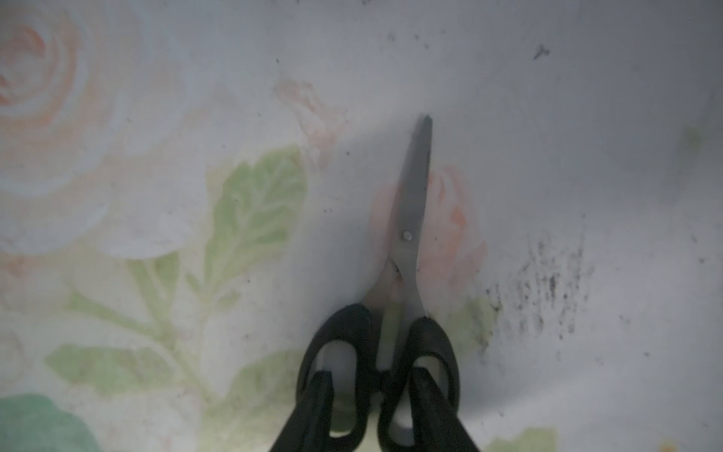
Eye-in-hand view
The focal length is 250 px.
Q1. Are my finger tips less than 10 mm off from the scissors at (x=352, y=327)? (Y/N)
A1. N

